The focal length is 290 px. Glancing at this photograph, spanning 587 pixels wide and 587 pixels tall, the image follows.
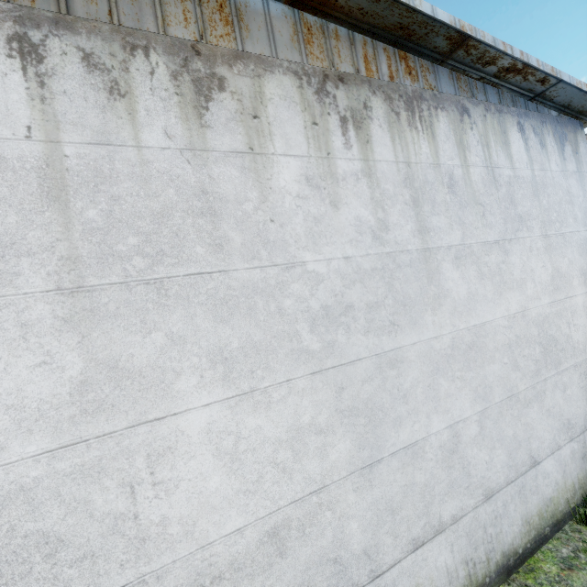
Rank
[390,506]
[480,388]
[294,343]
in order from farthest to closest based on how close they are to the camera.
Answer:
[480,388] > [390,506] > [294,343]

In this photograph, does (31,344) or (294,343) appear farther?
(294,343)

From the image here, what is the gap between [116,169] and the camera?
293cm

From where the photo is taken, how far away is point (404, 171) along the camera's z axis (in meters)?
4.56

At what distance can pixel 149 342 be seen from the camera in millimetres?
2896

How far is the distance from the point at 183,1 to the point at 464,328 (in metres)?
5.81

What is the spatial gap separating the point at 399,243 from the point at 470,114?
322cm

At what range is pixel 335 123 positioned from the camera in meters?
4.11

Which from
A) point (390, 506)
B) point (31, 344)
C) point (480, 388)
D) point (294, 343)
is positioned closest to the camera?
point (31, 344)

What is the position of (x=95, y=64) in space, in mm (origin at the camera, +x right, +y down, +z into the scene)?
(-1985, -2298, 2947)

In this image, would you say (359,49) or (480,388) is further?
(480,388)

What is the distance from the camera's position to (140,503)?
108 inches

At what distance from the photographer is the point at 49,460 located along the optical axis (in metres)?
2.50

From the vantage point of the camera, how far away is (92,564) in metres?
2.54

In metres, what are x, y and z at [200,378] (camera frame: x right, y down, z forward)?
(-0.97, 0.88, 3.05)

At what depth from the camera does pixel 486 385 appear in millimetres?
4840

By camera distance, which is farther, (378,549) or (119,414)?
(378,549)

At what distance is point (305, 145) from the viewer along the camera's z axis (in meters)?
3.87

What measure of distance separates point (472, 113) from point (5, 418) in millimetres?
7781

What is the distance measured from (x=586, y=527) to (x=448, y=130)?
7.43 metres

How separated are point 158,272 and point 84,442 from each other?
5.42 ft

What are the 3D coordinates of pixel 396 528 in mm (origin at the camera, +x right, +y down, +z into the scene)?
(1353, 3086, 3850)

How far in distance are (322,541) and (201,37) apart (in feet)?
19.9
